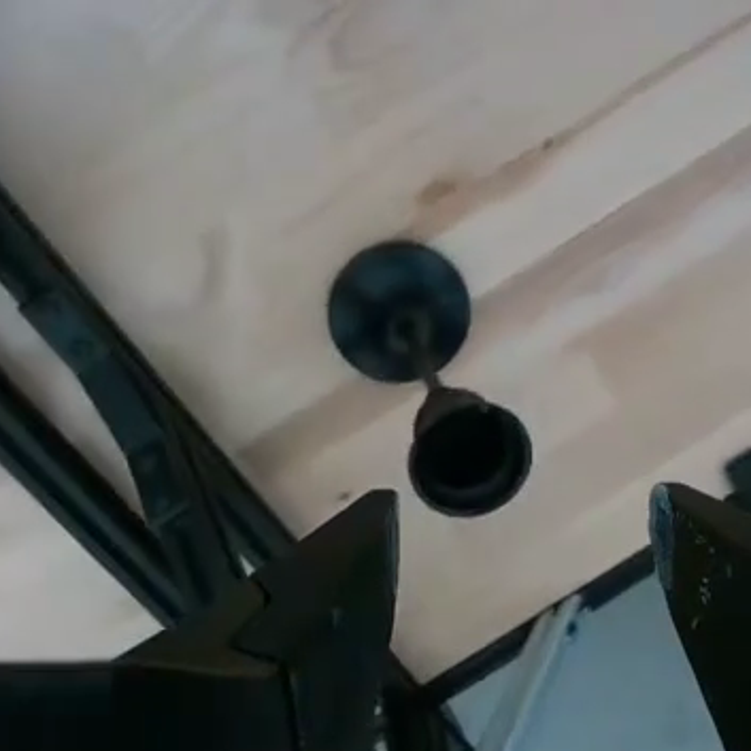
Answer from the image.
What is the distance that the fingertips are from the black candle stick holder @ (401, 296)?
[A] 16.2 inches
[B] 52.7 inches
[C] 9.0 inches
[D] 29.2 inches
C

